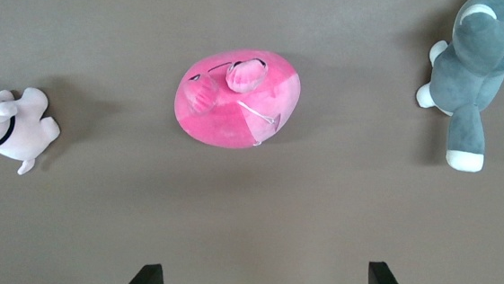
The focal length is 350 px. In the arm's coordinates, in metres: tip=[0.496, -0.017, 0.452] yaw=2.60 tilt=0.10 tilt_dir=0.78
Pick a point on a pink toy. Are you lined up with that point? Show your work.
Pink toy: at (238, 97)
Spot straight below the gripper: (287, 120)
Gap right in the picture ≈ -0.059 m
Gap up in the picture ≈ 0.055 m
Picture right, in the arm's axes = (cos(yaw), sin(yaw)) = (cos(2.60), sin(2.60)) = (-0.857, 0.516)
Picture up, in the arm's axes = (-sin(yaw), cos(yaw)) = (-0.516, -0.857)
Move = gap right × picture right + gap up × picture up = -0.059 × (-0.857, 0.516) + 0.055 × (-0.516, -0.857) = (0.022, -0.078) m
Goal = tip + move = (0.496, -0.017) + (0.022, -0.078) = (0.518, -0.095) m
Length of the move = √(0.022² + (-0.078)²) = 0.081 m
Lined up (within 0.02 m)? 0.081 ≥ 0.02, so no
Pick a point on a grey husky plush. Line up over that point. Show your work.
Grey husky plush: at (485, 69)
Spot straight below the gripper: (287, 120)
Gap right in the picture ≈ 0.277 m
Gap up in the picture ≈ 0.086 m
Picture right, in the arm's axes = (cos(yaw), sin(yaw)) = (cos(2.60), sin(2.60)) = (-0.857, 0.516)
Picture up, in the arm's axes = (-sin(yaw), cos(yaw)) = (-0.516, -0.857)
Move = gap right × picture right + gap up × picture up = 0.277 × (-0.857, 0.516) + 0.086 × (-0.516, -0.857) = (-0.282, 0.069) m
Goal = tip + move = (0.496, -0.017) + (-0.282, 0.069) = (0.214, 0.052) m
Length of the move = √((-0.282)² + 0.069²) = 0.290 m
Lined up before moving (within 0.02 m)? 0.290 ≥ 0.02, so no
